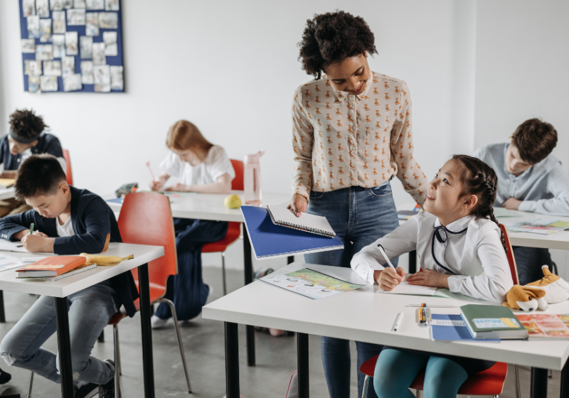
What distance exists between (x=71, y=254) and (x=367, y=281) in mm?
1114

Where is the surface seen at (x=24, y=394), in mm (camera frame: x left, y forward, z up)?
(1123, 2256, -847)

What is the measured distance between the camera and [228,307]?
1.34 metres

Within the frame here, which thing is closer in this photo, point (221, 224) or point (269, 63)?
point (221, 224)

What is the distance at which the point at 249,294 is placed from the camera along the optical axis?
1.44 m

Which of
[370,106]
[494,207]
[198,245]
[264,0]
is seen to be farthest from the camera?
[264,0]

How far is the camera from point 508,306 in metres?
1.31

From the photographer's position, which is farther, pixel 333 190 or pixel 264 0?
pixel 264 0

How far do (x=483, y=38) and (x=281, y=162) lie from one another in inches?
64.4

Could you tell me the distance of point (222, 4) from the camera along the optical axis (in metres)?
3.99

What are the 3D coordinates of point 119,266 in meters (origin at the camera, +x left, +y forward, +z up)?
(0.57, 1.81, -0.24)

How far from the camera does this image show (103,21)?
4.39 meters

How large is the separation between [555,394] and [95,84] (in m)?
4.04

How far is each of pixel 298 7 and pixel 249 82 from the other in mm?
651

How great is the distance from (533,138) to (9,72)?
4.53 m

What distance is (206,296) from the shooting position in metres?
3.11

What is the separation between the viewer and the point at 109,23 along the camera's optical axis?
4367 millimetres

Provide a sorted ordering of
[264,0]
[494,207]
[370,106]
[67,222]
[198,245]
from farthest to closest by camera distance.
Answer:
1. [264,0]
2. [198,245]
3. [494,207]
4. [67,222]
5. [370,106]

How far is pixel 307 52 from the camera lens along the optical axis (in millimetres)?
1621

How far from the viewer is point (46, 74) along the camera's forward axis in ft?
15.4

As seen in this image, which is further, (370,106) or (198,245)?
(198,245)

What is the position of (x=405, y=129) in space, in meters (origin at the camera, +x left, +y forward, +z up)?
(-0.41, 1.78, 0.24)

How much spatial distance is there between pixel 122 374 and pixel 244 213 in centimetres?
130
